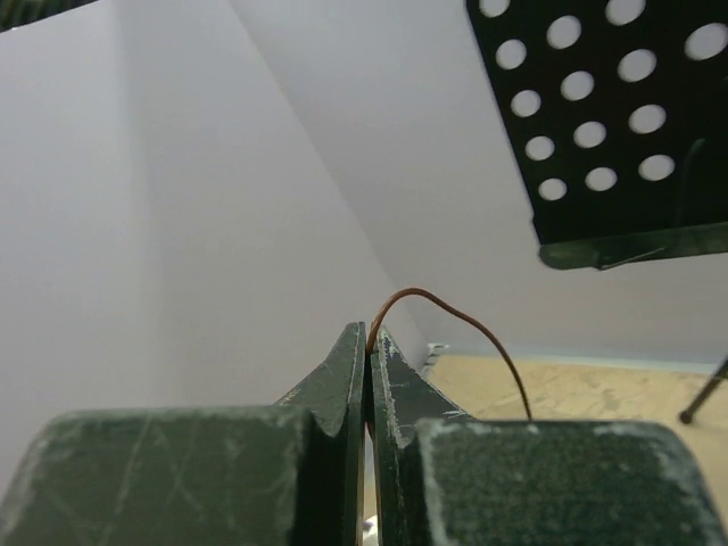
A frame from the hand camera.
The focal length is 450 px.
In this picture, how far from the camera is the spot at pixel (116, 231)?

0.646 metres

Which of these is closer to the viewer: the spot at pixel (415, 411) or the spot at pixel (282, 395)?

the spot at pixel (415, 411)

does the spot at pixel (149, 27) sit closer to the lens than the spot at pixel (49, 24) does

no

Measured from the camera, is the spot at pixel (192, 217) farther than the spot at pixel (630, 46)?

yes

